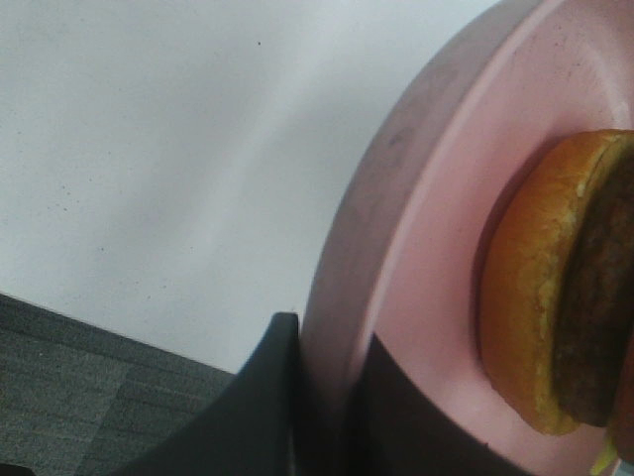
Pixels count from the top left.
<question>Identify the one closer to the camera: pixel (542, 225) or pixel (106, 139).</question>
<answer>Pixel (542, 225)</answer>
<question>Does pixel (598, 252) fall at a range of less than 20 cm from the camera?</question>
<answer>Yes</answer>
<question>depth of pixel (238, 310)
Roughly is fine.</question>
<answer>26 cm</answer>
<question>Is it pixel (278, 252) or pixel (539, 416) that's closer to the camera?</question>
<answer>Pixel (539, 416)</answer>
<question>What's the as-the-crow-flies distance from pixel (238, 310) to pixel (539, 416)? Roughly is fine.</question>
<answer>17 cm</answer>
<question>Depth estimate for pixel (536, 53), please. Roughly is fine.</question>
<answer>13 cm</answer>
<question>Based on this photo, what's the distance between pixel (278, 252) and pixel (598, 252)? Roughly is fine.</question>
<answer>18 cm</answer>
